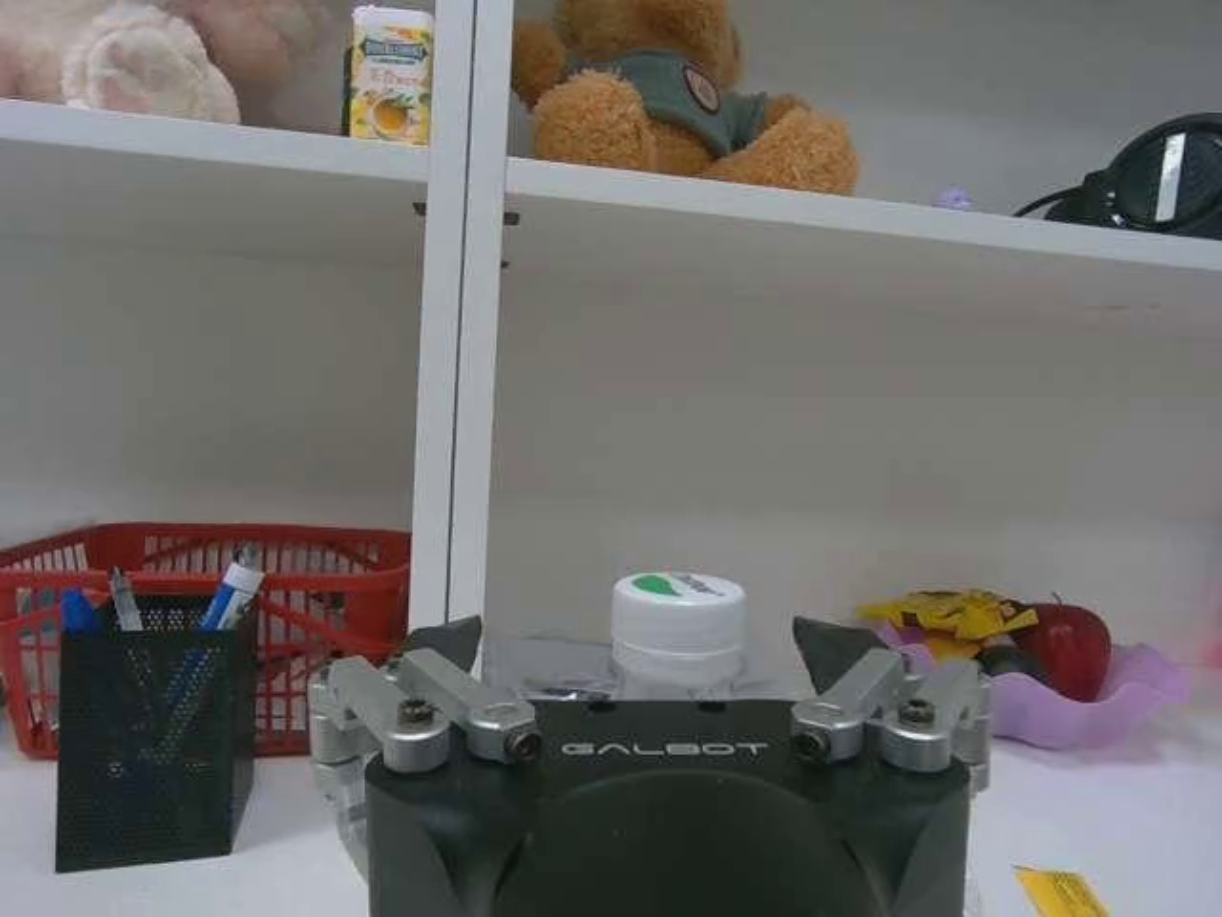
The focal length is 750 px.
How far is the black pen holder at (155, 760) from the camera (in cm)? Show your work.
True size ≈ 12.9 cm
Edges: (152, 861), (160, 597)
Size in the image = √((160 - 152)² + (861 - 597)²) = 264 px
Depth = focal length · true size / size in the image = 750 · 12.9 / 264 = 36.6 cm
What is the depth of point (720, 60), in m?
0.54
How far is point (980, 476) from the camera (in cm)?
69.9
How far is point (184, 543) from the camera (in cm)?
56.9
